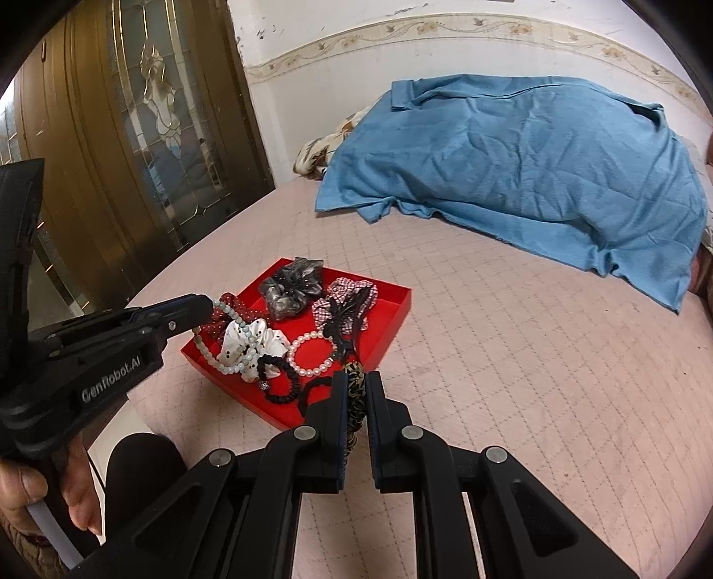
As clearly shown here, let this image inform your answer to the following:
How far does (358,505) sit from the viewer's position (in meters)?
0.201

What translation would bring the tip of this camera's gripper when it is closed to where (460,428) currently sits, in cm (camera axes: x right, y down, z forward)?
(11.0, 8.7, 11.6)

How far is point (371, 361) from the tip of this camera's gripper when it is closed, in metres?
0.168

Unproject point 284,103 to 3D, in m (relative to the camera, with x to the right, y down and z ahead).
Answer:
(-0.304, -0.925, 0.953)

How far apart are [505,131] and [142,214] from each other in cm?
115.0

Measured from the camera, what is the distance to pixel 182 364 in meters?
0.350

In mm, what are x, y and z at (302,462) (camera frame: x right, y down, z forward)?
(-14, 45, 70)

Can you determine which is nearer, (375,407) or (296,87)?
(375,407)

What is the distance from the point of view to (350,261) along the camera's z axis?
48.6 centimetres

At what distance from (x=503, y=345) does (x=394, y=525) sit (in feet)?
0.813

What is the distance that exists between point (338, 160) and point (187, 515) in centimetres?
77.4

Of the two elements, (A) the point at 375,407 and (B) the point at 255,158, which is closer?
(A) the point at 375,407

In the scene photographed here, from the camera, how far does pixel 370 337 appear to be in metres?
0.349

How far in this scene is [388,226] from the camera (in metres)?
0.569

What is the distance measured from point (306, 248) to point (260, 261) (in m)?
0.098

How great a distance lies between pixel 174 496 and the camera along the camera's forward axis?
0.149 ft

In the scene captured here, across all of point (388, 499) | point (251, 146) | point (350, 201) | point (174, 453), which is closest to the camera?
point (388, 499)

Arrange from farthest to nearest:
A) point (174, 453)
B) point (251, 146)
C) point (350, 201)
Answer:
point (251, 146), point (350, 201), point (174, 453)

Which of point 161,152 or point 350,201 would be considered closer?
point 350,201

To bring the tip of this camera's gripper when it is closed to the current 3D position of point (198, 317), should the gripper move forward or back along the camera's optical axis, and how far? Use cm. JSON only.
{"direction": "forward", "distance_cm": 2.3}

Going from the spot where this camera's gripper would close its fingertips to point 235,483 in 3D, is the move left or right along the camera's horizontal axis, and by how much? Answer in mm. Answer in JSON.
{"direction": "left", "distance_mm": 34}

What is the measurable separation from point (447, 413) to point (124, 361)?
0.913 feet

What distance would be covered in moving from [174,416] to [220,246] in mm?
469

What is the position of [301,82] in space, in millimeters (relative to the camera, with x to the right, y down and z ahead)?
(-208, -938, 837)

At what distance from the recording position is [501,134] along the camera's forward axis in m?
0.420

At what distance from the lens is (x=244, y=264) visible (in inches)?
21.14

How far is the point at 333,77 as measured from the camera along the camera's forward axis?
766 mm
